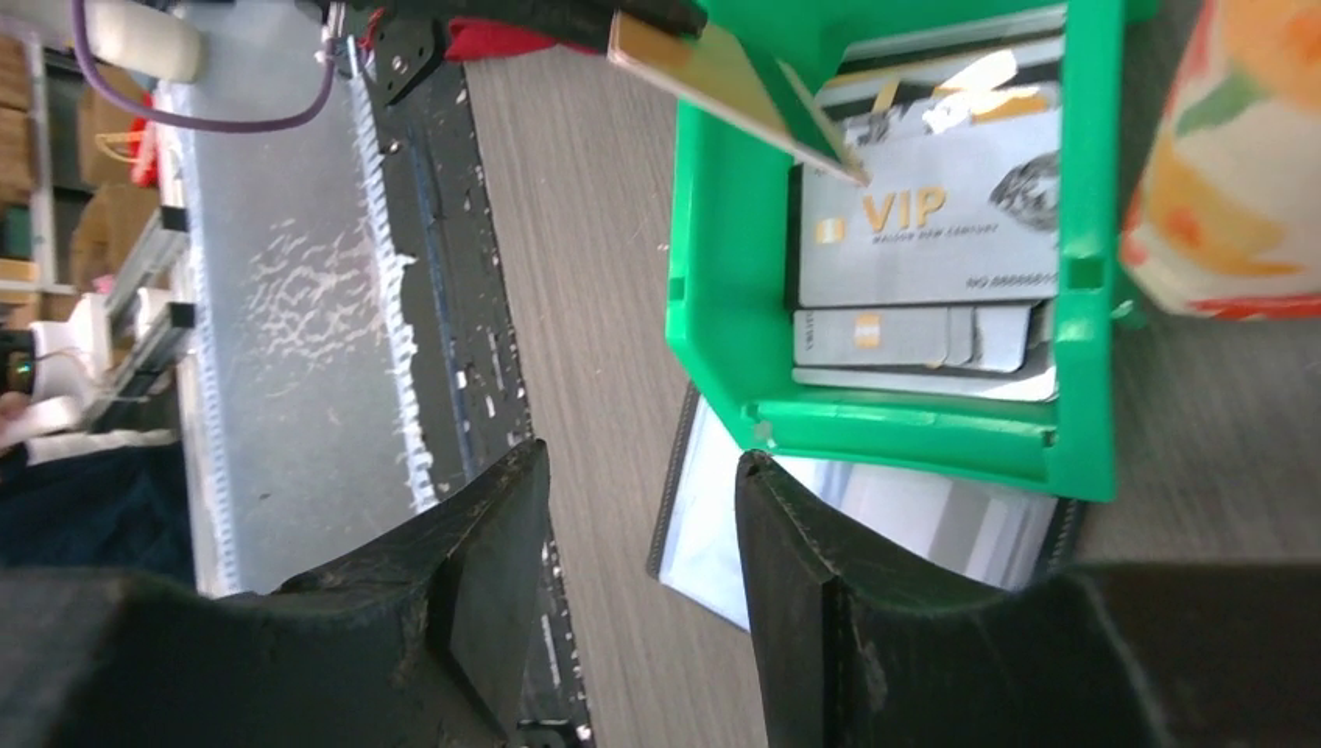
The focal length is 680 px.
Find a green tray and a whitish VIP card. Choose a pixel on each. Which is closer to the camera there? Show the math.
Green tray: at (1033, 444), depth ≈ 18.3 cm
Whitish VIP card: at (943, 234), depth ≈ 21.2 cm
Comparison: 18.3 < 21.2
Answer: green tray
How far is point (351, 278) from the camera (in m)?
0.507
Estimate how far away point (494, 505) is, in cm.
10.6
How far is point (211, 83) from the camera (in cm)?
71.1
